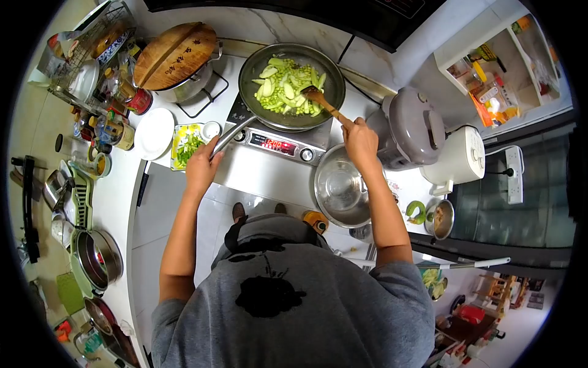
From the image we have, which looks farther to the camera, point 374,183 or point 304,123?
point 304,123

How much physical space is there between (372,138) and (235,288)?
393mm

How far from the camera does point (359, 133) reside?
1.271ft

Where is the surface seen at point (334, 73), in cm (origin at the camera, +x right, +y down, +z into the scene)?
(13.7, -34.3, 56.6)

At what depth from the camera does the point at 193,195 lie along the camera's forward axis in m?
0.37

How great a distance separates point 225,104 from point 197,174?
13.41 inches

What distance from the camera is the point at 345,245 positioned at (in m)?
1.47

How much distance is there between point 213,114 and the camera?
0.60 m

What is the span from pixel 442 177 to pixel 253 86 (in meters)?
0.88

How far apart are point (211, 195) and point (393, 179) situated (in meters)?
1.25

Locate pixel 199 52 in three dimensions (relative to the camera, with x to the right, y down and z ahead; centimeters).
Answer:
(-29.3, -37.4, 43.6)

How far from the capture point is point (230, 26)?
2.003 ft

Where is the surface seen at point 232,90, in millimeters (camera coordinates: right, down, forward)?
(-235, -316, 639)

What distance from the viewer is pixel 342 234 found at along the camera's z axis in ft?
4.83

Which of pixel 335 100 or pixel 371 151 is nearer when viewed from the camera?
pixel 371 151

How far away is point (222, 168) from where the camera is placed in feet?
2.04

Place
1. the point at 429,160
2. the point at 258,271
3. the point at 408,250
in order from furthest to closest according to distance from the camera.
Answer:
the point at 429,160
the point at 408,250
the point at 258,271

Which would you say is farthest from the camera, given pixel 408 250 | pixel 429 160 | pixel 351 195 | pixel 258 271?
pixel 351 195

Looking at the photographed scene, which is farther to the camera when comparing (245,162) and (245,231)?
(245,162)

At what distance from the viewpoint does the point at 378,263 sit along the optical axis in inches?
14.64

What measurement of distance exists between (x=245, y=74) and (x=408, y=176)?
0.77 m

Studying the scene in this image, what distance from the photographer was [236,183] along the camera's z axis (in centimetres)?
62.6

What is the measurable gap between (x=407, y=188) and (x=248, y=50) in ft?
3.04
